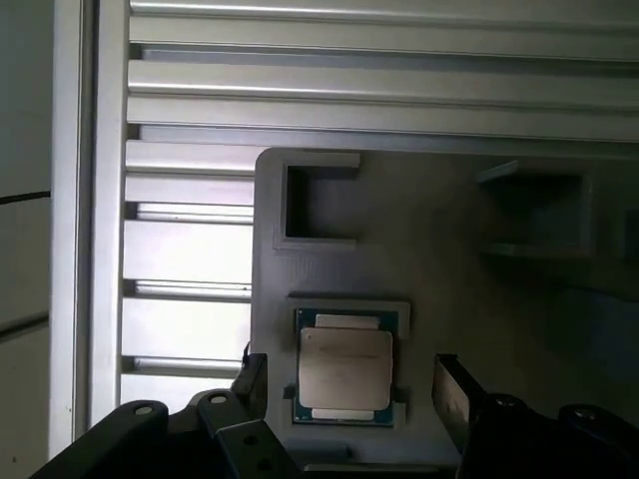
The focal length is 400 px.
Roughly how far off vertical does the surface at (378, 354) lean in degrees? 89
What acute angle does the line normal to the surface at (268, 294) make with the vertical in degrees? 3
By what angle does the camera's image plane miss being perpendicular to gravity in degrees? 2
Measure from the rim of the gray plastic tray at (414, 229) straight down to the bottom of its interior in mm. 36
